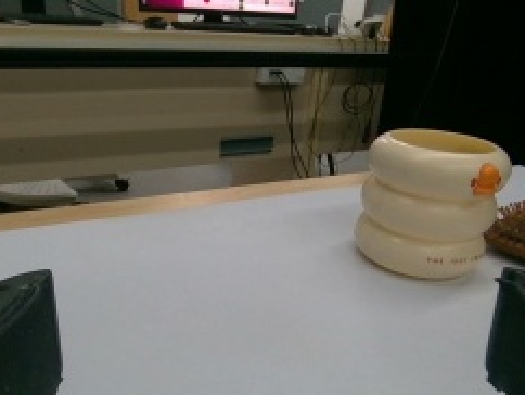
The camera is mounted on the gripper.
Could you tell me the width of the cup?
9.5 centimeters
I'd like the distance from the camera to the cup.
33.8 centimeters
